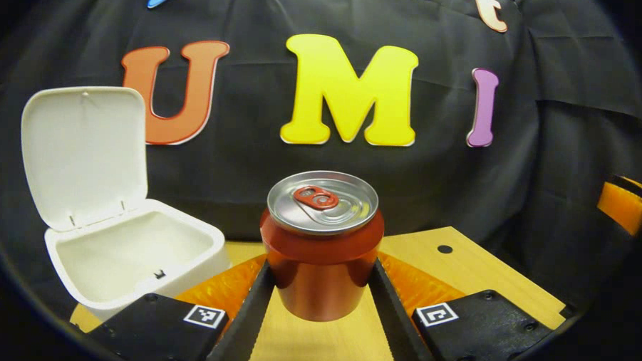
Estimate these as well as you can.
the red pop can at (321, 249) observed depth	0.091 m
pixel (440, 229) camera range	0.702 m
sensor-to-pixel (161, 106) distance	0.420 m
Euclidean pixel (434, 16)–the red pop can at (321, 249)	0.806 m
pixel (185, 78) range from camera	0.414 m
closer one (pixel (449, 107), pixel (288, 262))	pixel (288, 262)
